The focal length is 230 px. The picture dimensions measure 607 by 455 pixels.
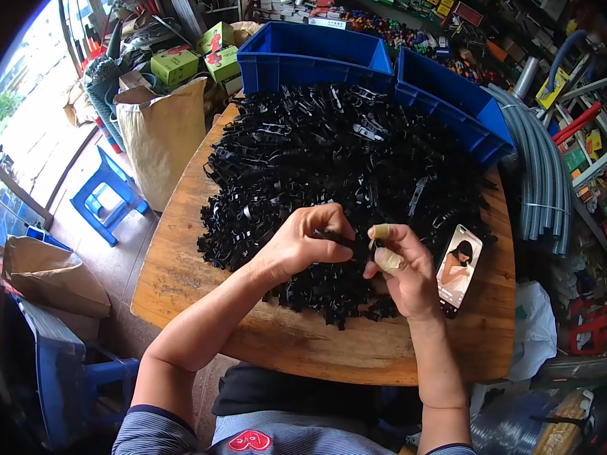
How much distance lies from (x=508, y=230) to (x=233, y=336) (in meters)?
0.637

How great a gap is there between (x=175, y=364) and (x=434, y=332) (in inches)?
12.41

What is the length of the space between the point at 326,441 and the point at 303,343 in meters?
0.147

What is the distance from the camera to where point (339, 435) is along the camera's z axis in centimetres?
20.1

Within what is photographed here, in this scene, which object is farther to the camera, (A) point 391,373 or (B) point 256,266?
(A) point 391,373

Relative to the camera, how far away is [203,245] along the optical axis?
339 mm

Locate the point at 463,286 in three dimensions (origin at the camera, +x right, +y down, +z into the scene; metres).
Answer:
(0.276, 0.101, 0.326)

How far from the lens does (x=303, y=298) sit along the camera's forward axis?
31.9 centimetres

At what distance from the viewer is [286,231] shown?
239 millimetres

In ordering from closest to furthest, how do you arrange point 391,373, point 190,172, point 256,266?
point 256,266, point 391,373, point 190,172

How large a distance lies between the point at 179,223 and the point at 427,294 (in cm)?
37.7

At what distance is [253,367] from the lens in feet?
1.177

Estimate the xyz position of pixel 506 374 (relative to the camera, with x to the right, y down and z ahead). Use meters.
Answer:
(0.435, 0.320, 0.278)

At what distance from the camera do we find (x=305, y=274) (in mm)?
319

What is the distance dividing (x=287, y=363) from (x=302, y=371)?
25 millimetres

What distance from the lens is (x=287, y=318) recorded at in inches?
12.30

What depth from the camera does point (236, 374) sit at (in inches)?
14.15

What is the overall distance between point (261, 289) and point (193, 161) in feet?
0.993

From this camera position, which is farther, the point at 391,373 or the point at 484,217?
the point at 484,217

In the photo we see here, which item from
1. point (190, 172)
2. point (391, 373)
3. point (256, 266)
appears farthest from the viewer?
point (190, 172)

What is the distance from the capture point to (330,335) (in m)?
0.307

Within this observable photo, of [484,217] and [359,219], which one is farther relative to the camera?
[484,217]

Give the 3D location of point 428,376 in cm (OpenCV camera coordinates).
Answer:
(17.3, 21.0, 24.2)
